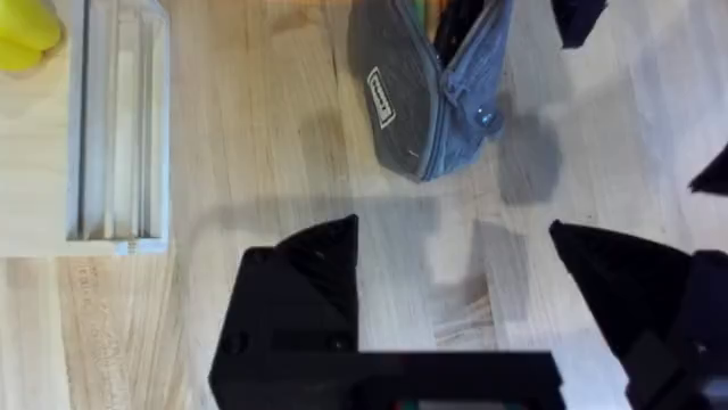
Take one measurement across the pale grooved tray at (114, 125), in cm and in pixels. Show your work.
True size ~ 6.6 cm
Opposite edges: (68, 119), (168, 121)
Size in the image = sqrt((168 - 68)**2 + (121 - 119)**2) = 100 px
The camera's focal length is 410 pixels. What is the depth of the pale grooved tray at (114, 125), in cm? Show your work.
Depth = focal length * true size / size in the image = 410 * 6.6 / 100 = 27.1 cm
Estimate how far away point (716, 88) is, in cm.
32.7
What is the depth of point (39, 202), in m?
0.261
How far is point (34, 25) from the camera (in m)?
0.242
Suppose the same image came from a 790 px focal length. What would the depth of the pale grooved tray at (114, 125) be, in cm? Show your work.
Depth = focal length * true size / size in the image = 790 * 6.6 / 100 = 52.1 cm
